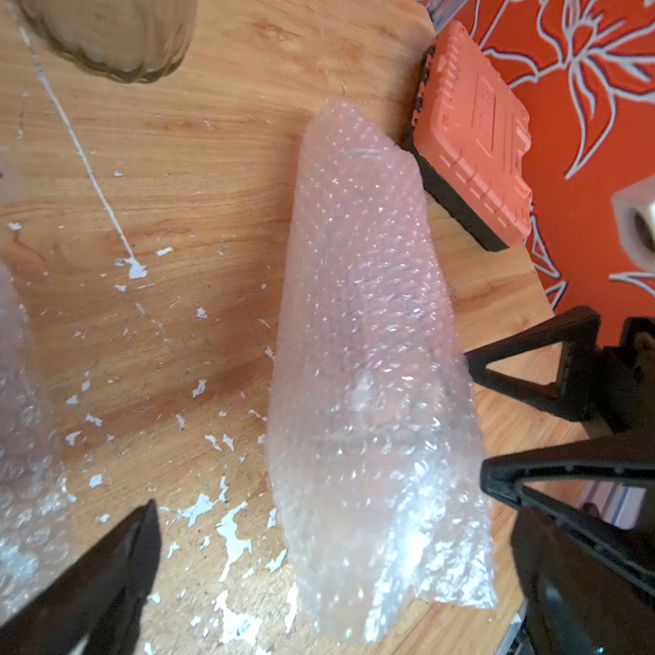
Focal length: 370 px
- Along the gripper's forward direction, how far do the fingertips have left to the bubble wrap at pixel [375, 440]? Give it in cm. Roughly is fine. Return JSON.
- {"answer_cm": 5}
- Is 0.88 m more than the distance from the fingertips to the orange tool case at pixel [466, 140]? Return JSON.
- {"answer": true}
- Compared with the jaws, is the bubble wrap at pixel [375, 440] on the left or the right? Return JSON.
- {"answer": "right"}
